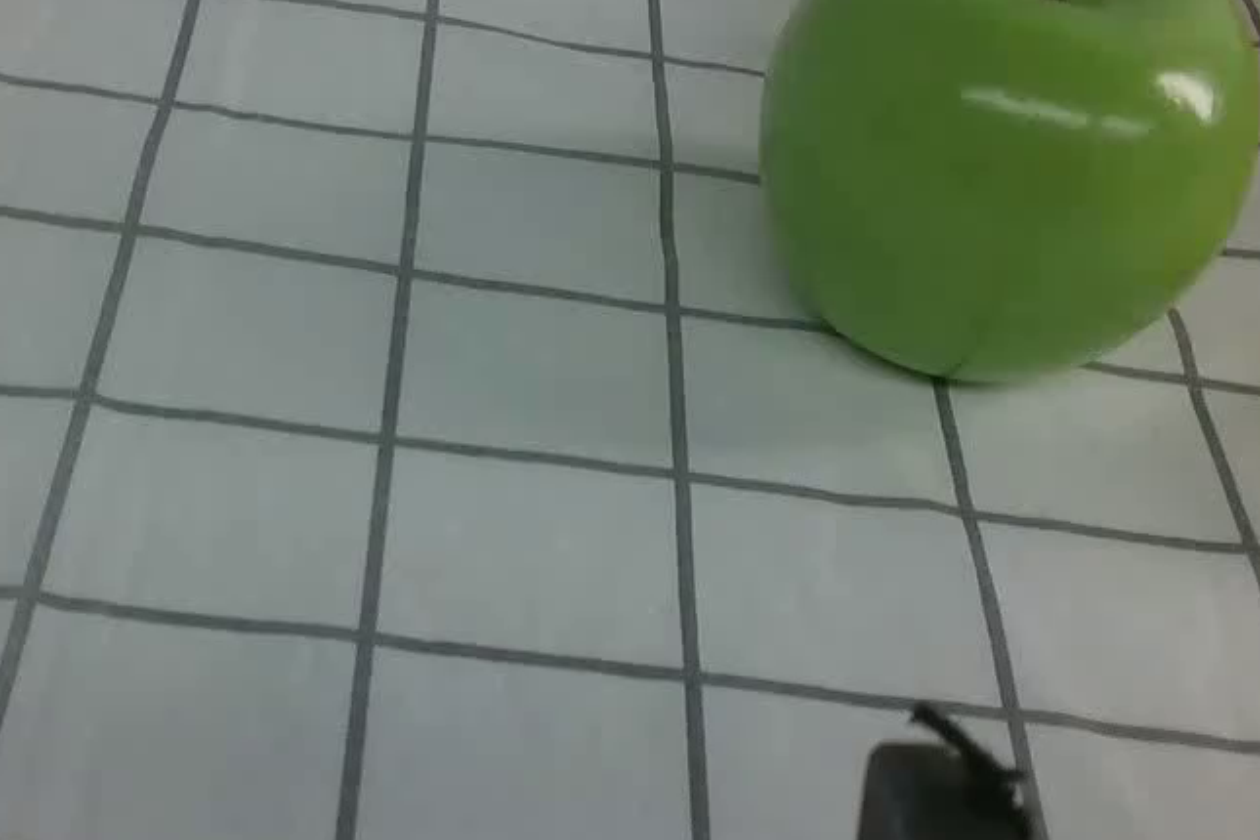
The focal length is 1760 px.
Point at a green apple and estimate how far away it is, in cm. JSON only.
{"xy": [1014, 81], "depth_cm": 27.0}
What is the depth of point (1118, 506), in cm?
29.9
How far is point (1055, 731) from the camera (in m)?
0.26
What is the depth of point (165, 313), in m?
0.29
